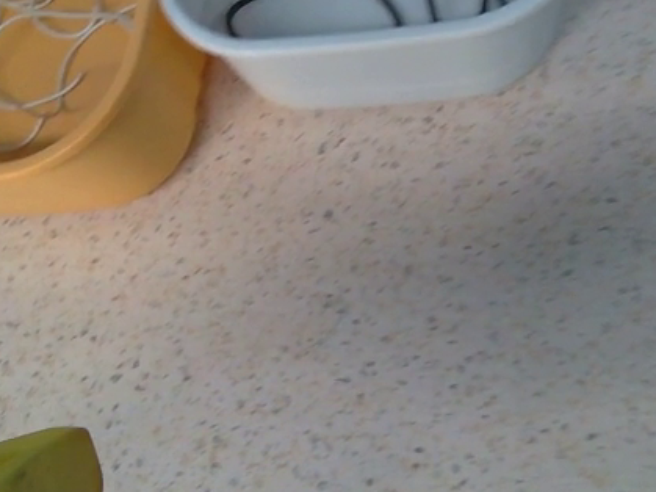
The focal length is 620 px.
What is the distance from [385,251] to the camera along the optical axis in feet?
0.810

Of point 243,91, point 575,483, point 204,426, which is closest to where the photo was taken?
point 575,483

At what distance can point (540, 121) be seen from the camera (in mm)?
245

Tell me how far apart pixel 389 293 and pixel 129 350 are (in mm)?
112

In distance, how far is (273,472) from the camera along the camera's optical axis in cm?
23.3

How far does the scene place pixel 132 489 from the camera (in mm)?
246

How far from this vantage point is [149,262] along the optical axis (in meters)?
0.277

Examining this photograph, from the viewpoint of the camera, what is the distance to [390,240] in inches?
9.76

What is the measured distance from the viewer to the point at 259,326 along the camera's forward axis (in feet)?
0.828

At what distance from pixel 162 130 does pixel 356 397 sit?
5.16 inches

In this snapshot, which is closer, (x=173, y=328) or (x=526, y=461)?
(x=526, y=461)

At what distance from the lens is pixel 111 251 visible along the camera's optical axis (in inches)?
11.18

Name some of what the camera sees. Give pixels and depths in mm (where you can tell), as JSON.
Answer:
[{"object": "pale cables", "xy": [22, 7]}, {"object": "orange tray", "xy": [46, 187], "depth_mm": 243}]

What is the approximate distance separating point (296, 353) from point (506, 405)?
0.271 feet

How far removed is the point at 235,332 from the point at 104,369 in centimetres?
5.9

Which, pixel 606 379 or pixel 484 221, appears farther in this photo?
pixel 484 221

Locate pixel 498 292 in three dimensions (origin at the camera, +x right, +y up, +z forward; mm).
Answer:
(65, -18, 229)

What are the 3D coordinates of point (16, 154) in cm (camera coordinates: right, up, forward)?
(-14.9, 4.4, 31.0)
